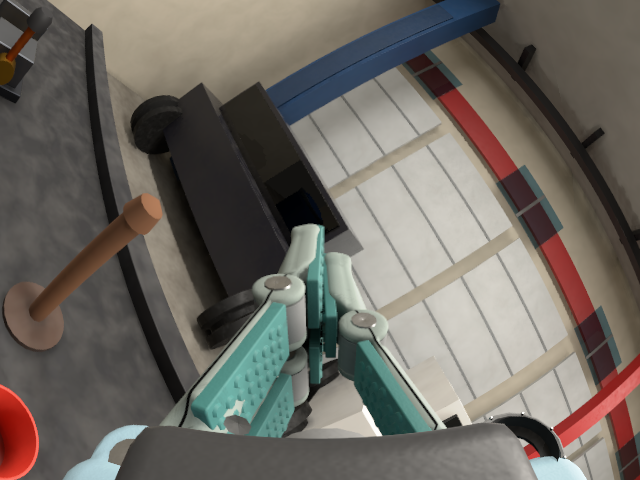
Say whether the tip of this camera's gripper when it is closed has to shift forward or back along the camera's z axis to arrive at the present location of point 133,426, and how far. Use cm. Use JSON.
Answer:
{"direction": "back", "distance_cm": 8.9}

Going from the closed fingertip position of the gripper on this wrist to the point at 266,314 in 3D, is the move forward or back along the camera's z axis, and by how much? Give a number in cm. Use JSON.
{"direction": "back", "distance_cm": 5.4}

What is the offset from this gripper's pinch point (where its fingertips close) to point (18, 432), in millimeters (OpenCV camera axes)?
(-230, 127, 7)

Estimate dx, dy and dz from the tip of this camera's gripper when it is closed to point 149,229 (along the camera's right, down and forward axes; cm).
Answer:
(-13.2, -2.8, 9.4)

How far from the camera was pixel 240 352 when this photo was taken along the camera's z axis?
64mm

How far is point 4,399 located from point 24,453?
0.138 ft

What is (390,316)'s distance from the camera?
357.0cm

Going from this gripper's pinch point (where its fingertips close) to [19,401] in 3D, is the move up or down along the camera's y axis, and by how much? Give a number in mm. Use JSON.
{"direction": "down", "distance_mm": 93}

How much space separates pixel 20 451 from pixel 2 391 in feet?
0.172

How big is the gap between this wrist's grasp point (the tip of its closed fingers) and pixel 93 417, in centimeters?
32.9

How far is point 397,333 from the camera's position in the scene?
11.146 ft

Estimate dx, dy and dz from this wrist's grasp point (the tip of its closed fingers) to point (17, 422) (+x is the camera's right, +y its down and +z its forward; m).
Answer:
(-0.228, 0.117, 0.008)

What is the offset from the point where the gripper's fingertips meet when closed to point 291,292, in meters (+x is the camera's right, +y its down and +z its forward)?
(-0.008, -0.006, -0.046)

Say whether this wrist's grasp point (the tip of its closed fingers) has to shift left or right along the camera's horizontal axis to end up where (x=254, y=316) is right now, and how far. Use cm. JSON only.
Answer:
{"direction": "left", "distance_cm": 1.7}

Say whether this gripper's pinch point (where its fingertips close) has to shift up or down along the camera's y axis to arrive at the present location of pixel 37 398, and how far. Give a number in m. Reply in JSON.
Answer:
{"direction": "down", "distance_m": 0.136}

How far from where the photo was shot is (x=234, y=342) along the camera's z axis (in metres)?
0.067

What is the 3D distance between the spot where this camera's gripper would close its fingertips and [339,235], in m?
2.057

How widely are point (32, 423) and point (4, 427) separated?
62 millimetres

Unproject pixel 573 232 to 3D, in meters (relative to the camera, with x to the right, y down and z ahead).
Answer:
(3.151, -0.093, 3.184)

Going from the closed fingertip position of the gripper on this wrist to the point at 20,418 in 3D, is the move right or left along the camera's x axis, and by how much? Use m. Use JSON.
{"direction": "left", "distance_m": 0.221}
